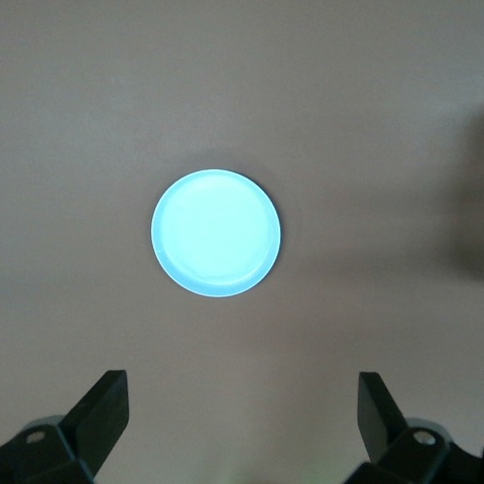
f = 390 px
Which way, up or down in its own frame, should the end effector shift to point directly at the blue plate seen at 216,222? Up.
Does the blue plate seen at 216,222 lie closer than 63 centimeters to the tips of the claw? Yes.
